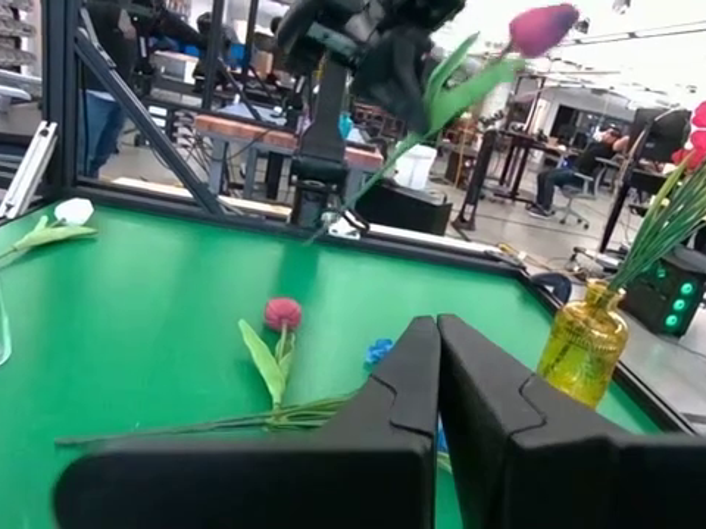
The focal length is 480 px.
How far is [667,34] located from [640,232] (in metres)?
4.641

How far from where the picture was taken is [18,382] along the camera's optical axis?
1.146 ft

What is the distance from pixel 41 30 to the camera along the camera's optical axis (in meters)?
0.645

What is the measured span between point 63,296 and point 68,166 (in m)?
0.324

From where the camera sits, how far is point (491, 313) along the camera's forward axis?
25.01 inches

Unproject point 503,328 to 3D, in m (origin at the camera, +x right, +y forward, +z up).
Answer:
(0.195, 0.602, -0.082)

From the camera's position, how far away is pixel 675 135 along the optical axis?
10.945ft

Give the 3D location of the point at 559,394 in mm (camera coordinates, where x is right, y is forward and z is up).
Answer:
(30, 66, -19)

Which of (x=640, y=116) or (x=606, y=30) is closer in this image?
(x=640, y=116)

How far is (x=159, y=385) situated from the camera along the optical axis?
1.225 feet

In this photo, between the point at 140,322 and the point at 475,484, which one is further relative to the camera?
the point at 140,322

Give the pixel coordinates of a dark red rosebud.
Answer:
(543, 24)

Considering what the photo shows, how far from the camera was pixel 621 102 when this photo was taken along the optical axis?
13.905 feet

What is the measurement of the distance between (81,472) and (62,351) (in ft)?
1.361

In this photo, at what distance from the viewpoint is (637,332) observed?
2957 millimetres

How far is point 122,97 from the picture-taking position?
67.9 centimetres

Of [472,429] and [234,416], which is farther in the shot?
[234,416]

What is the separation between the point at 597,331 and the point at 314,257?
40.2 cm
